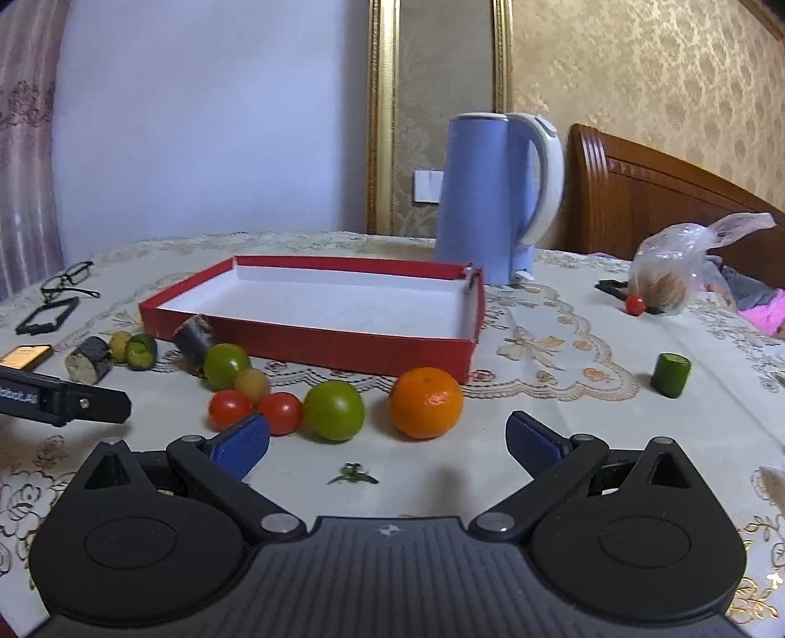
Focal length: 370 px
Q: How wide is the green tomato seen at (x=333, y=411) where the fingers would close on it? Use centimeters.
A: About 3.4 cm
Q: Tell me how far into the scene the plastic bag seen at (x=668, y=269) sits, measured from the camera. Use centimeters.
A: About 35.6 cm
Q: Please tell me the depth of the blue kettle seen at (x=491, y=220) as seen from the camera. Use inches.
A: About 17.6 in
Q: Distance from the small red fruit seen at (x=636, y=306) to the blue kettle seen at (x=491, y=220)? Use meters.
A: About 0.219 m
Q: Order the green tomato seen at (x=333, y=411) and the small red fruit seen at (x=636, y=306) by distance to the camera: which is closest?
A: The green tomato
